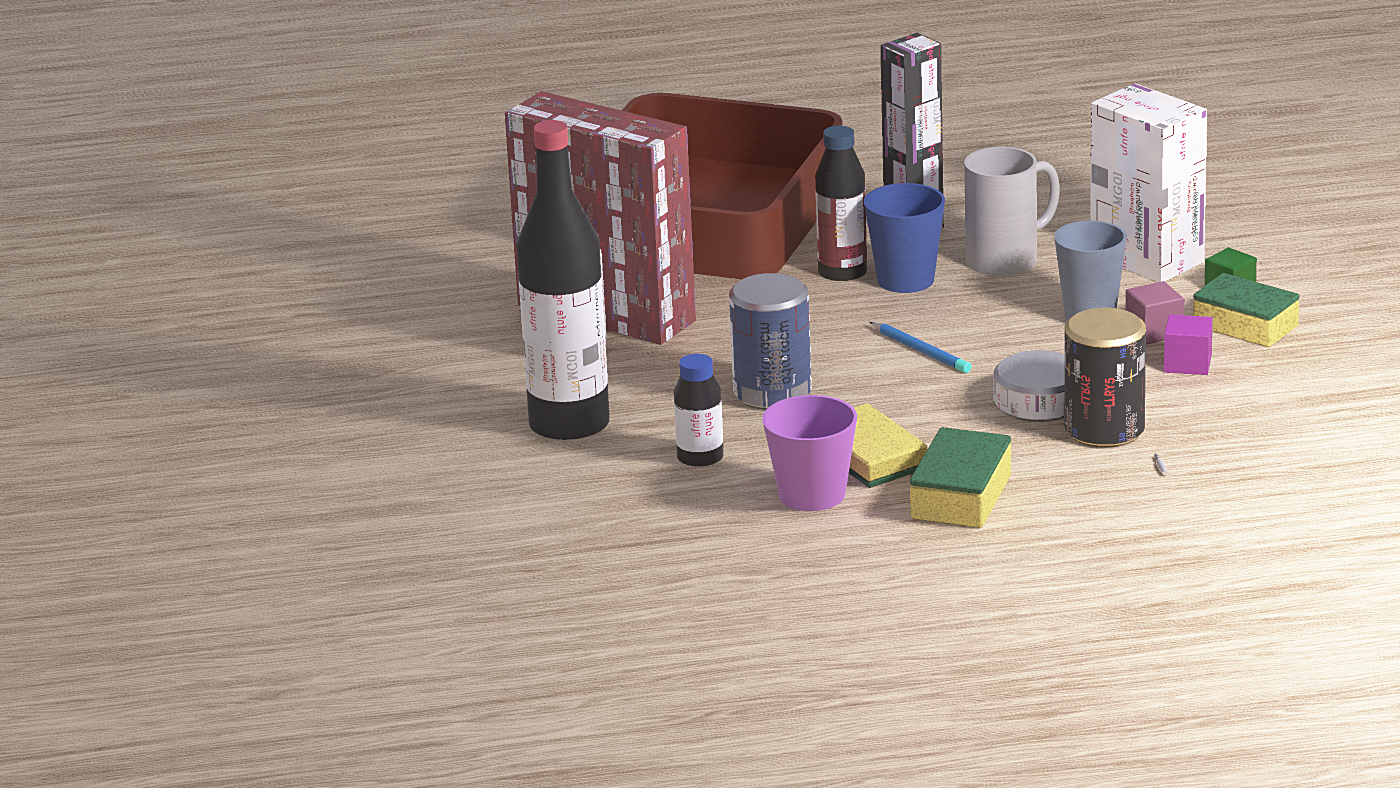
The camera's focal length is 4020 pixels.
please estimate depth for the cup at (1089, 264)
3.84m.
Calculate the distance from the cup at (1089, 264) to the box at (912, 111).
0.28m.
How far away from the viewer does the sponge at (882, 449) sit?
3.64m.
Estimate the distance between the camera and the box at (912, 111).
4.01m.
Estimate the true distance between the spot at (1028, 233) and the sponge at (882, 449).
0.44m.
